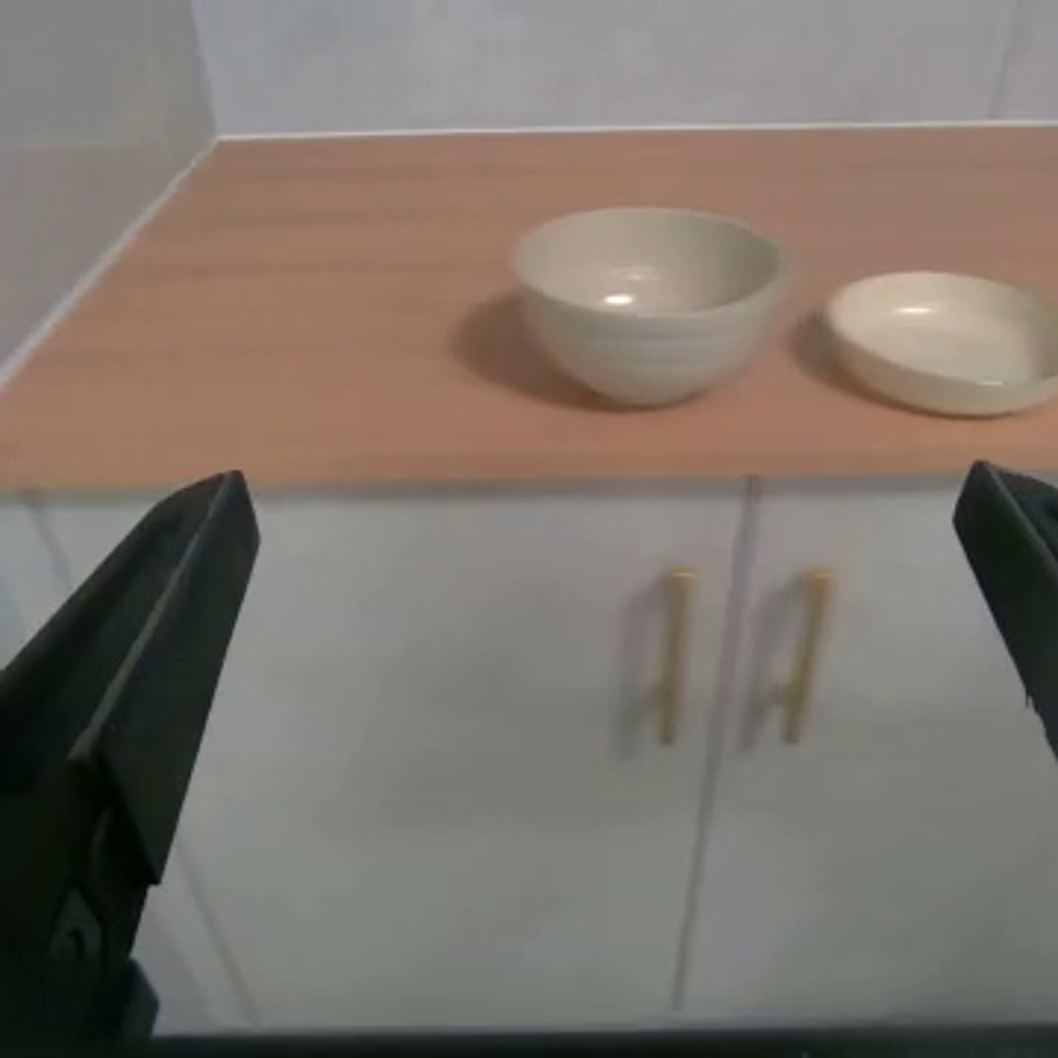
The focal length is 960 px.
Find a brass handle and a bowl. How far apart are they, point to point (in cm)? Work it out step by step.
Brass handle: at (821, 571), depth ~ 54.2 cm
Bowl: at (650, 283), depth ~ 56.2 cm
Offset across the image ~ 19.3 cm
Depth offset = 56.2 - 54.2 = 2.0 cm
Straight-line distance = sqrt(offset across the image**2 + depth offset**2) = sqrt(19.3**2 + 2.0**2) = 19.4 cm
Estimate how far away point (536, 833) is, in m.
0.719
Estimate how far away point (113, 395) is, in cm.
52.0
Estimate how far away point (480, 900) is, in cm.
78.7
